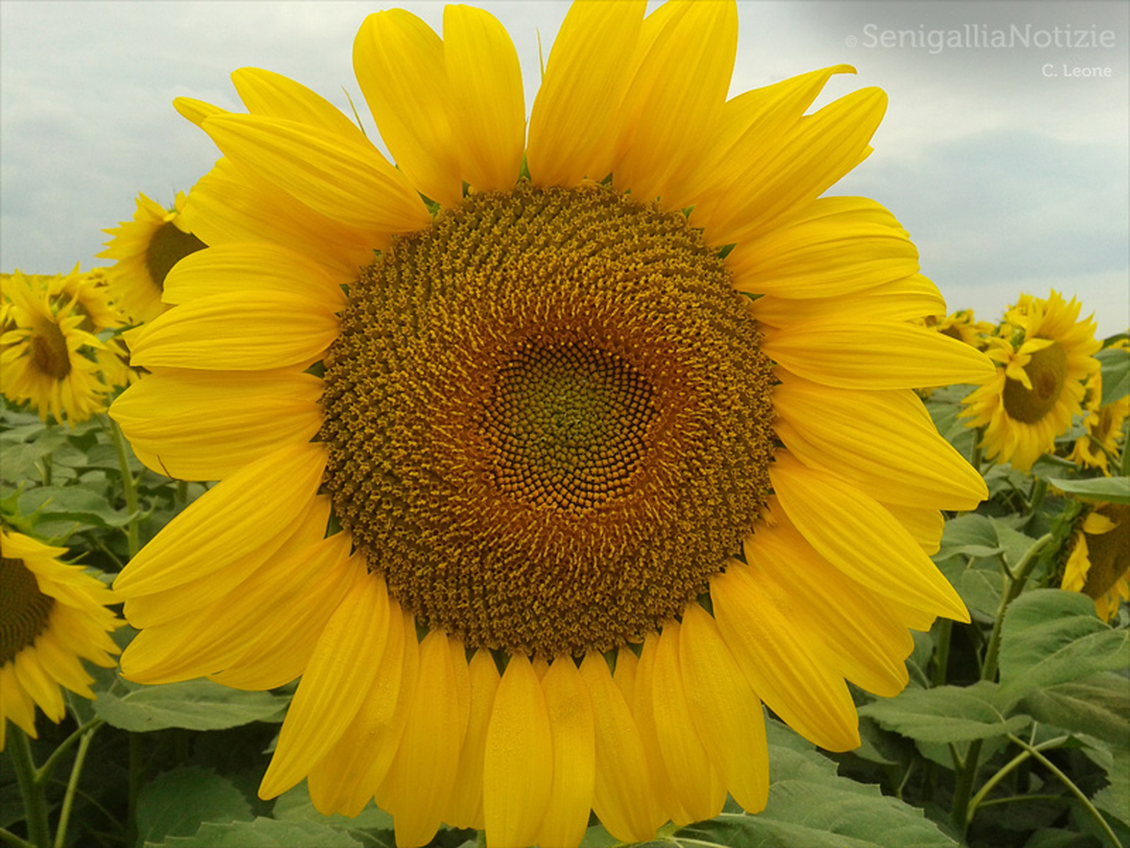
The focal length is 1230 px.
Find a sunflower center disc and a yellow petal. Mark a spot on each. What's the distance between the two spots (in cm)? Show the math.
Sunflower center disc: at (545, 420), depth ~ 37.6 cm
Yellow petal: at (875, 356), depth ~ 37.0 cm
Difference in the image plane ~ 10.1 cm
Depth difference = 37.6 - 37.0 = 0.6 cm
Straight-line distance = sqrt(difference in the image plane**2 + depth difference**2) = sqrt(10.1**2 + 0.6**2) = 10.1 cm
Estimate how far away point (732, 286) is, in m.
0.382
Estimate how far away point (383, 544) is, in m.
0.372
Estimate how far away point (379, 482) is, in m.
0.367
